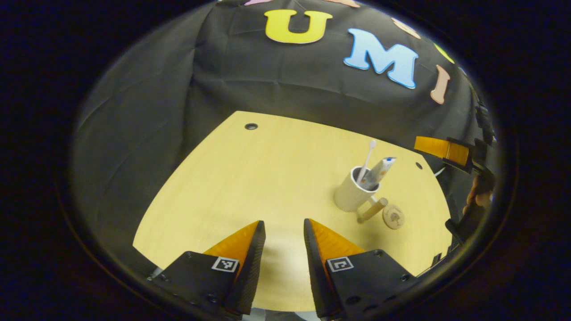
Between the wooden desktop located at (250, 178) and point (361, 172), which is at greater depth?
the wooden desktop located at (250, 178)
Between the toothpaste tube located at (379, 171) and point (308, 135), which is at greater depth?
point (308, 135)
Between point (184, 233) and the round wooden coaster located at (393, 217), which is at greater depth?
the round wooden coaster located at (393, 217)
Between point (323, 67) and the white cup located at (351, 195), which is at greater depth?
point (323, 67)
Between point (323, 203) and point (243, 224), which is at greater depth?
point (323, 203)
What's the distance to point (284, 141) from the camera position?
55.8 cm
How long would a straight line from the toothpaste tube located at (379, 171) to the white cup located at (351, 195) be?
9.4 cm
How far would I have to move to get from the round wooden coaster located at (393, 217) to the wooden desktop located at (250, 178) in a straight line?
46.5 cm
